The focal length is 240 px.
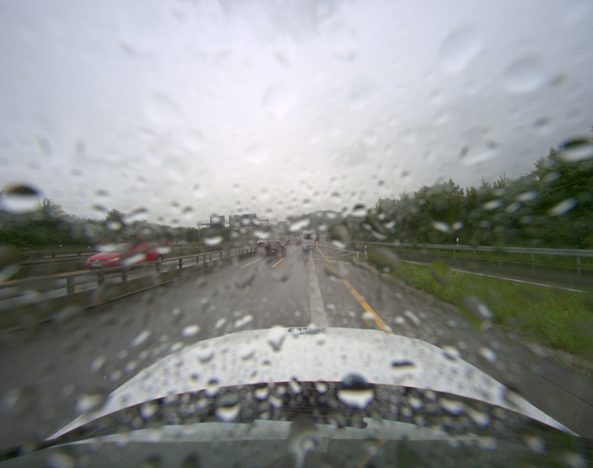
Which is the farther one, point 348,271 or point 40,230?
point 40,230

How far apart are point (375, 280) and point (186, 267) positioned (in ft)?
25.2

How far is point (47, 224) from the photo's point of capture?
36910 mm

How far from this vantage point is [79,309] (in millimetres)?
5462

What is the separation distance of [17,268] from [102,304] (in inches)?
357

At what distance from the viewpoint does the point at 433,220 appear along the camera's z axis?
2630cm

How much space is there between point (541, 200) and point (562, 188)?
12.8 feet

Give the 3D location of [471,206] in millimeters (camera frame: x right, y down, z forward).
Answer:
(16167, -2521, 21175)

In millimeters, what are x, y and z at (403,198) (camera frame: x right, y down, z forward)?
(16514, -5346, 35813)

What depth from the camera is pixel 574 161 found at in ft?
49.7

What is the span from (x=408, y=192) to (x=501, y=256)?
19253mm

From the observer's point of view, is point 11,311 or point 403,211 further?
point 403,211

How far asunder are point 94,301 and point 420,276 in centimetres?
939

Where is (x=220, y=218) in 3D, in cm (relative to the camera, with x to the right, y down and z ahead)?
(-2482, -491, 7918)

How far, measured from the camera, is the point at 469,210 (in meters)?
21.8

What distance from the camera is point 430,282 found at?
6924 mm

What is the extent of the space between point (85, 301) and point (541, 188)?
23831 millimetres

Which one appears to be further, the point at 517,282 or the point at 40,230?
the point at 40,230

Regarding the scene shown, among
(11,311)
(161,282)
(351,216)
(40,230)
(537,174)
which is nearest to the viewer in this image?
(11,311)

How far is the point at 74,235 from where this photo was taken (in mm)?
39031

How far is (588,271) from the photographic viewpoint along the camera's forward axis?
12748mm

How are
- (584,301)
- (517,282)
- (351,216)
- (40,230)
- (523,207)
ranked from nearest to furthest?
1. (584,301)
2. (517,282)
3. (523,207)
4. (40,230)
5. (351,216)

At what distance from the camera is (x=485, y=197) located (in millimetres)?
20573
